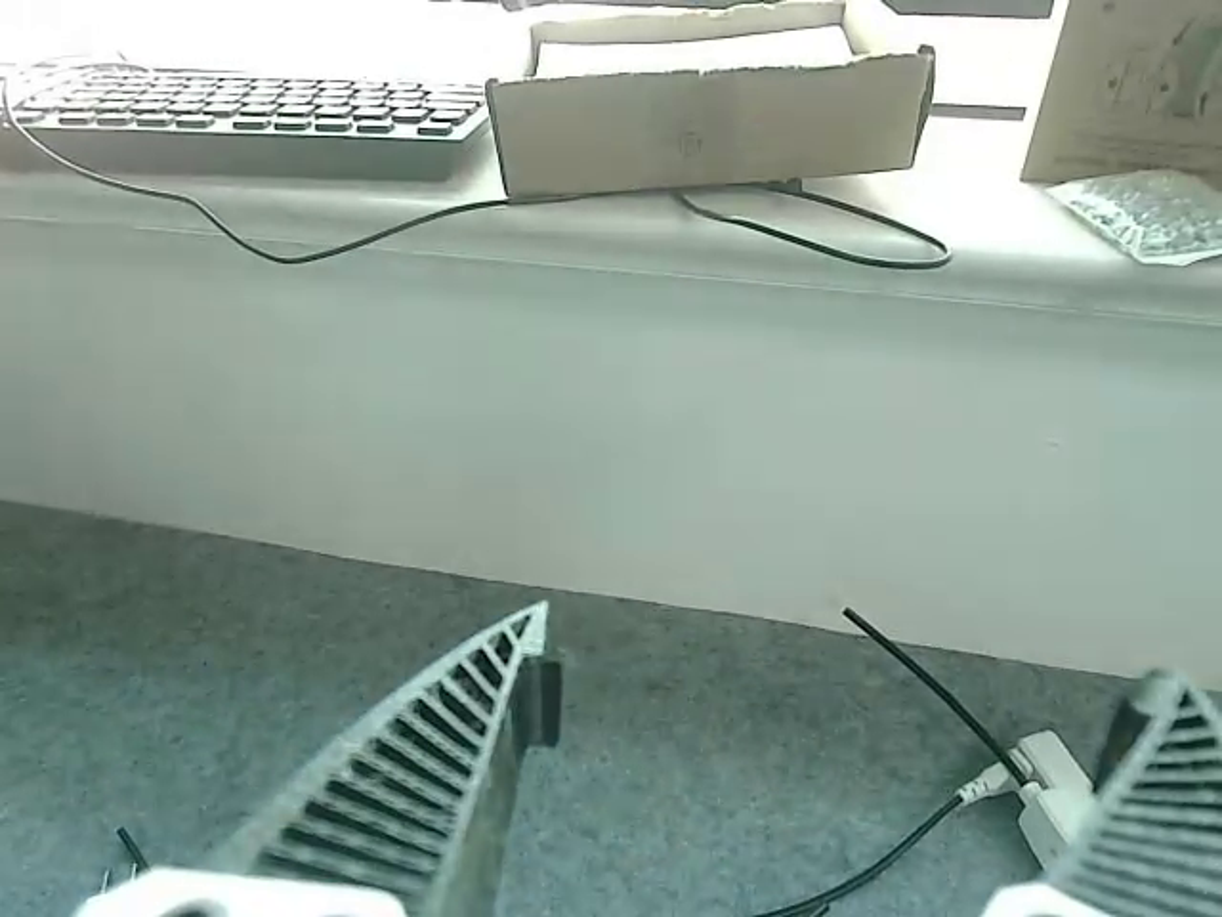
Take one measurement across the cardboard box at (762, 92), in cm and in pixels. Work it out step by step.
True size: about 18.3 cm
Endpoints: (491, 110), (931, 81)
Size in pixels = sqrt((931 - 491)^2 + (110 - 81)^2) = 441 px
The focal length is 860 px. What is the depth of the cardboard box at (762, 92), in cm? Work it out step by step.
Depth = focal length * true size / size in pixels = 860 * 18.3 / 441 = 35.7 cm
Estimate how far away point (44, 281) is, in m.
0.51
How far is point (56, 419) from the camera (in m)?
0.58
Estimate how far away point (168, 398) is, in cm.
54.5
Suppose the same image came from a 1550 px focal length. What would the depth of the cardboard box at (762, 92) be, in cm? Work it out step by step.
Depth = focal length * true size / size in pixels = 1550 * 18.3 / 441 = 64.3 cm
